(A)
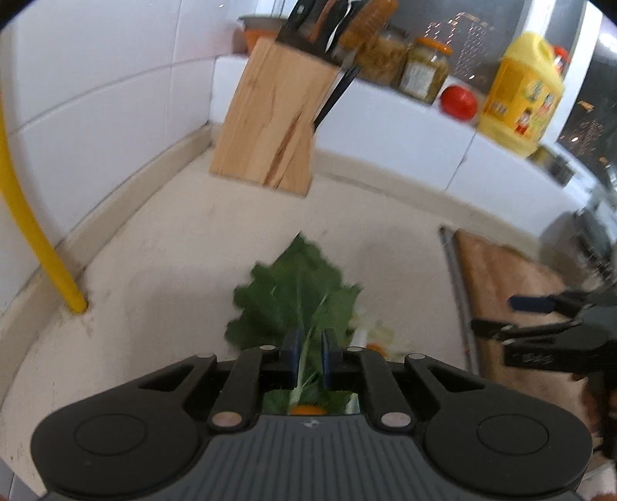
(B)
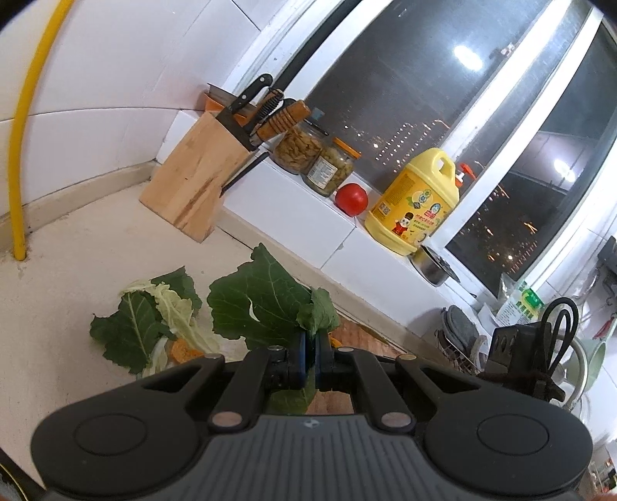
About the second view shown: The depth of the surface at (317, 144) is 21 inches.
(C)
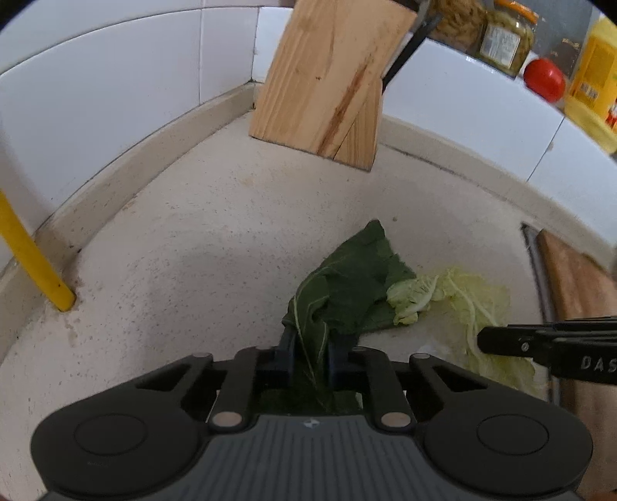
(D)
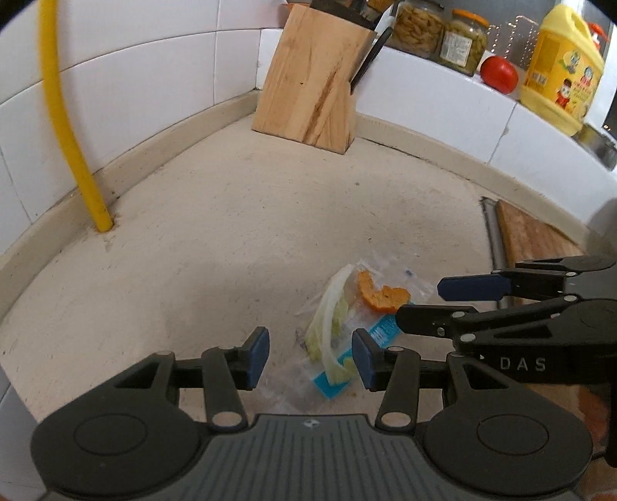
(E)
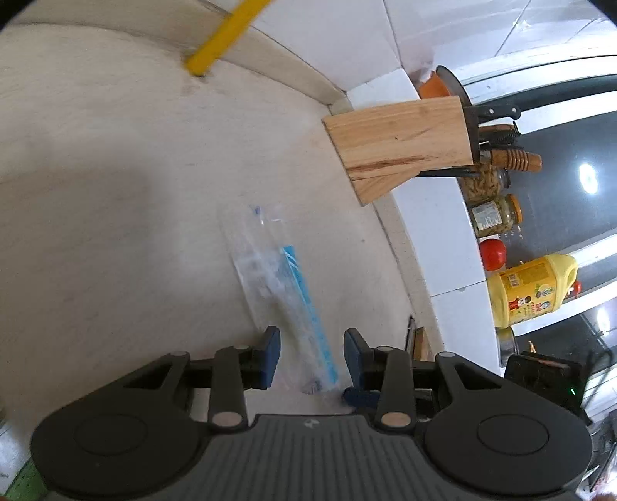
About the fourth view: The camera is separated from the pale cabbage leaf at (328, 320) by 7 inches.
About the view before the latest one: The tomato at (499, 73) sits 12 inches from the camera.
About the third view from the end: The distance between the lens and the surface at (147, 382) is 3 inches.
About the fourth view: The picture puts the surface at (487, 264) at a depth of 11 inches.
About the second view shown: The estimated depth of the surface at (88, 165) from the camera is 13 inches.
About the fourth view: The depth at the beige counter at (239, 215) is 11 inches.
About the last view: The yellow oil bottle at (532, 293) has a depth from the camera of 18 inches.
